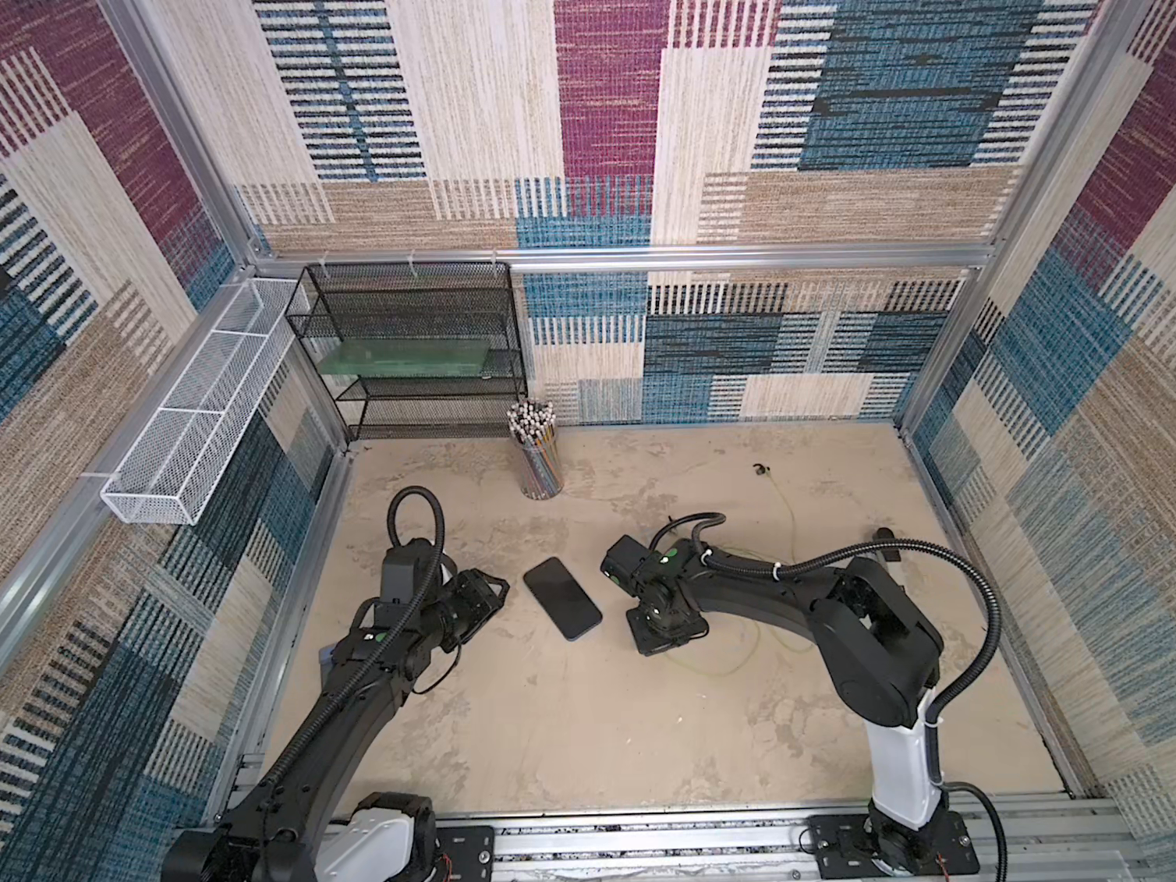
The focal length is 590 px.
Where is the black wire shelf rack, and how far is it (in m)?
(402, 348), 1.075 m
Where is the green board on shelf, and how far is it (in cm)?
(363, 358), 99.6 cm
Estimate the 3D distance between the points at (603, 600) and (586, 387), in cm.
45.0
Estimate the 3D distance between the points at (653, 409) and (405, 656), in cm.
79.9
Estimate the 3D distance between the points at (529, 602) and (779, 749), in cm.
43.7
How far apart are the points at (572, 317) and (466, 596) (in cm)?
56.4
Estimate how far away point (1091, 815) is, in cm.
79.1
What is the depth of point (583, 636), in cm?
94.6
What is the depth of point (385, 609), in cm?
64.5
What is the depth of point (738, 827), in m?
0.788
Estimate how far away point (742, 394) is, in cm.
122.1
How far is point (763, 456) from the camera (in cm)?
118.7
